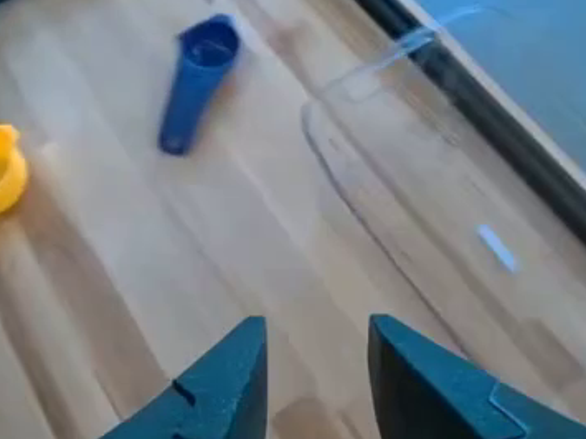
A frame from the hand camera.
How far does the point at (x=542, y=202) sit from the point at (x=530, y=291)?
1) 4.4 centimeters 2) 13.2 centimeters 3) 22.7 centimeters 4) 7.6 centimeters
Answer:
4
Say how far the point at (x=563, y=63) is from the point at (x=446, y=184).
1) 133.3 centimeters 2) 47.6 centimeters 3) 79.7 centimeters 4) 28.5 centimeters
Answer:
1
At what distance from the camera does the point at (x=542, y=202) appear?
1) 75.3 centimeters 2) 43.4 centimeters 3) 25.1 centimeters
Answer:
2
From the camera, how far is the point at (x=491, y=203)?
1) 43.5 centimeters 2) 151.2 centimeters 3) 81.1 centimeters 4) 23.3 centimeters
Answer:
1
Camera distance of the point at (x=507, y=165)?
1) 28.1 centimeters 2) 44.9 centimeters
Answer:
2
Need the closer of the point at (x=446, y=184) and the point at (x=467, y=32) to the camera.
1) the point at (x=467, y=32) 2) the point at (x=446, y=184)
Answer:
2
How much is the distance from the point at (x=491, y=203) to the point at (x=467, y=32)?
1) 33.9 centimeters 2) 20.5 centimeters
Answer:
2
